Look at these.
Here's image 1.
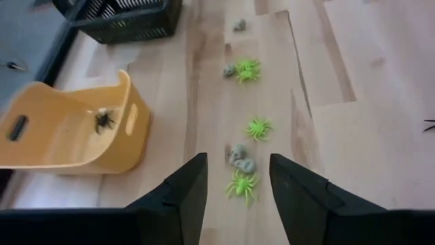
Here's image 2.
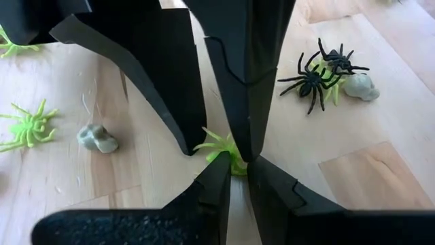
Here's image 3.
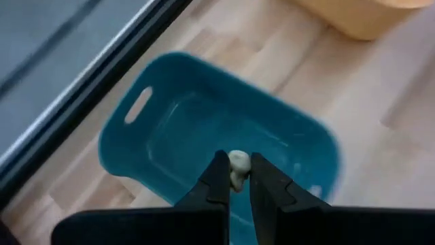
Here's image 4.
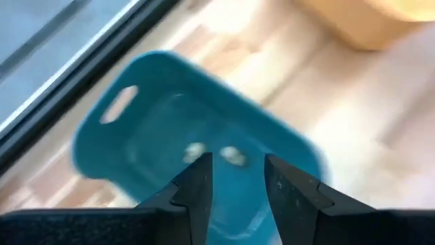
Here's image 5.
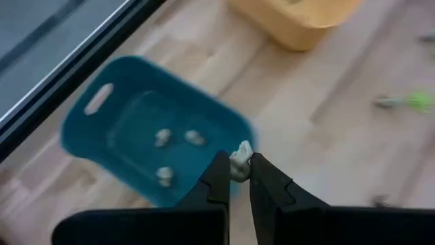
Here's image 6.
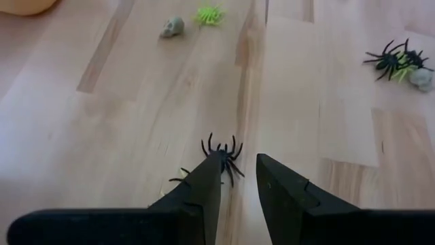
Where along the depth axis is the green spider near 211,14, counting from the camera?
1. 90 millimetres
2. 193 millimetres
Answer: 2.
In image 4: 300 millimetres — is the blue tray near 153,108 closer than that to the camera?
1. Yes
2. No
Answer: 1.
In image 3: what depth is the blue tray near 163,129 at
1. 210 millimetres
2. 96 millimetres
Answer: 1.
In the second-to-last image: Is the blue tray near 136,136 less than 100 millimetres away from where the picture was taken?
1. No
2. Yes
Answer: 1.
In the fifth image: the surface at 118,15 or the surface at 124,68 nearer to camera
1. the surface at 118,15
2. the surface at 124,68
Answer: 2.
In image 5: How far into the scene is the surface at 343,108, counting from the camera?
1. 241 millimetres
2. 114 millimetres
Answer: 1.
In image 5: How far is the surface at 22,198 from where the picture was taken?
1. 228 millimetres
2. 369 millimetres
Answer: 1.
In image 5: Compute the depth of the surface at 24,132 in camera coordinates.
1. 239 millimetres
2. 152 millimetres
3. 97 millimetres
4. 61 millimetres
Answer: 1.
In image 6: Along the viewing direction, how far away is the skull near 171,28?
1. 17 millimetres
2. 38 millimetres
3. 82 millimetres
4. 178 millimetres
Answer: 4.
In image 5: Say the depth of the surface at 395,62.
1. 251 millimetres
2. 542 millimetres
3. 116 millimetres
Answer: 1.
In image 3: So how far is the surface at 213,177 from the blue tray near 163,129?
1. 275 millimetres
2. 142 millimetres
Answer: 2.
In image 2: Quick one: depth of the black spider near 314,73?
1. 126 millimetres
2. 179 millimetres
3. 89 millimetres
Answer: 1.
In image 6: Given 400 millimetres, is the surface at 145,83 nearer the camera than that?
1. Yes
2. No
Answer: 1.
